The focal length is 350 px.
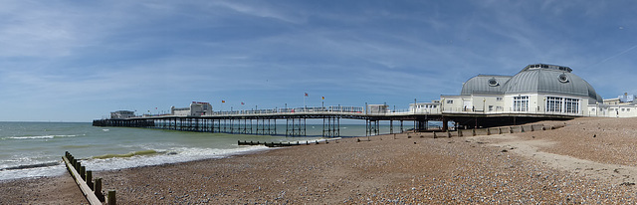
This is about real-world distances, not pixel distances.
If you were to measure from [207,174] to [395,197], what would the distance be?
9436 mm

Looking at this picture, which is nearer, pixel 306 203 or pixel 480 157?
pixel 306 203

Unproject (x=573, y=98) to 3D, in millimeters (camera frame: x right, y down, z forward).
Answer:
(30748, -539, 41719)

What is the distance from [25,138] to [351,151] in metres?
53.2

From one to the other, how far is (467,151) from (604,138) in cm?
772

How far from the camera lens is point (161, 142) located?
139ft

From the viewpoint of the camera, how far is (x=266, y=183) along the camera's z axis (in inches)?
514

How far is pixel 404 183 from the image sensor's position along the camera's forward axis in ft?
38.0

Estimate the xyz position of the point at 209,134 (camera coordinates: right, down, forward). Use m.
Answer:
(-20.63, 6.12, 65.56)

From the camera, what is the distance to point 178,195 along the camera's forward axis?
11648 millimetres

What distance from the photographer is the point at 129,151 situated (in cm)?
2988

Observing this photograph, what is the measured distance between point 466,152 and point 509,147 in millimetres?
3285

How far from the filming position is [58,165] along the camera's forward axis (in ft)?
66.0

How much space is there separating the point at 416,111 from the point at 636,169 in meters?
31.4

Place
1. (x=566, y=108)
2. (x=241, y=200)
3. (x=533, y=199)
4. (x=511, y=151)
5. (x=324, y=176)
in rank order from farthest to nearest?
(x=566, y=108), (x=511, y=151), (x=324, y=176), (x=241, y=200), (x=533, y=199)

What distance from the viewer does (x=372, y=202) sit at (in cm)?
941

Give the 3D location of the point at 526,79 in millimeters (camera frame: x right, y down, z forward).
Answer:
(26005, -2931, 43406)

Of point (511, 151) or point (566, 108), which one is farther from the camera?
point (566, 108)

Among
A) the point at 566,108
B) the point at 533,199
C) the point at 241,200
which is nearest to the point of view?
the point at 533,199

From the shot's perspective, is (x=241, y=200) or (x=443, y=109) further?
(x=443, y=109)

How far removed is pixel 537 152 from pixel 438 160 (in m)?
5.06

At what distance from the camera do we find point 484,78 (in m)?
46.9

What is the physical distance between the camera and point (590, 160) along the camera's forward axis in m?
13.2
